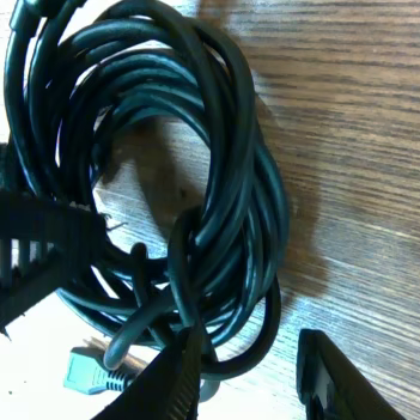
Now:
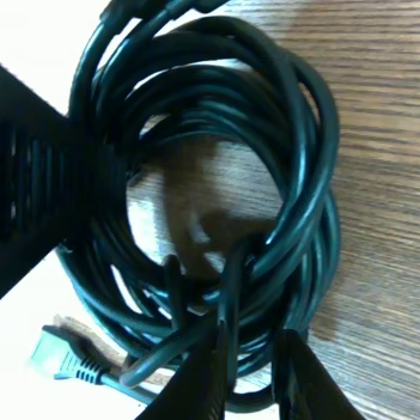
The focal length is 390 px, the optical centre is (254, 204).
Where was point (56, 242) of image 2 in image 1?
moved
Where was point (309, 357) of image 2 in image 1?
on the gripper
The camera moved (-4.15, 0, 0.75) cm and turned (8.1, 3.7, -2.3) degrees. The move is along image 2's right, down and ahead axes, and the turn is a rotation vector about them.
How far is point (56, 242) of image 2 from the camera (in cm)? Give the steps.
In image 1: it moved, so can't triangulate
Depth ~ 11.6 cm
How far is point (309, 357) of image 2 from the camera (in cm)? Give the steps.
In image 1: it moves with the camera, so can't triangulate
Depth ~ 7.5 cm
